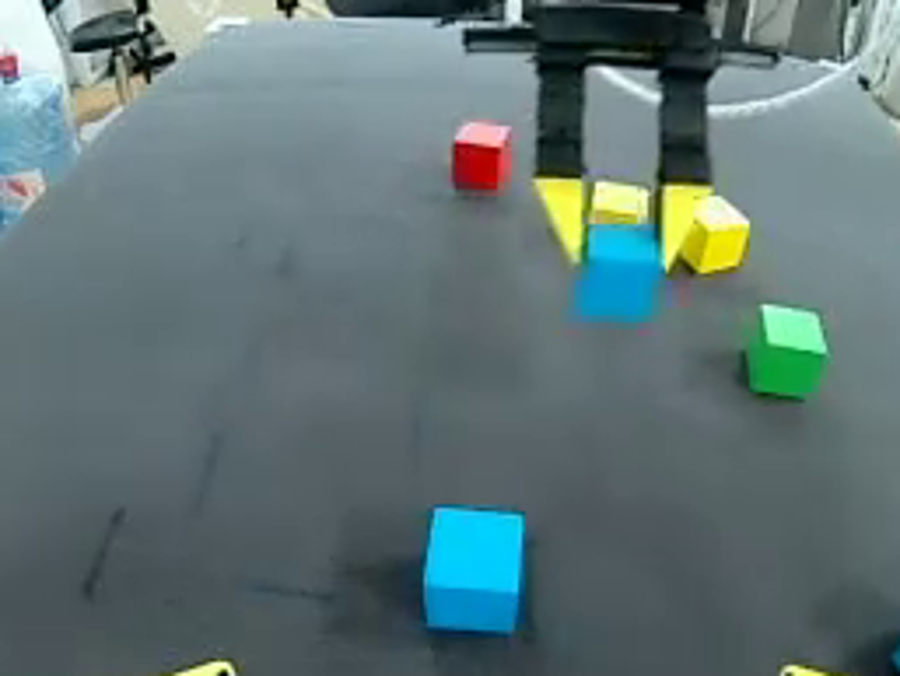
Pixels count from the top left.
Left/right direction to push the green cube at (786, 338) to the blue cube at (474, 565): left.
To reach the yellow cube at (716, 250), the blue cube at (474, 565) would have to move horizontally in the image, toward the right.
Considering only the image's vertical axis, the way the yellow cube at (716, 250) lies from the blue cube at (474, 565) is up.
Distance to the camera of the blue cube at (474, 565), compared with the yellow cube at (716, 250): closer.
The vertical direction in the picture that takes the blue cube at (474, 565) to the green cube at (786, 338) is up.
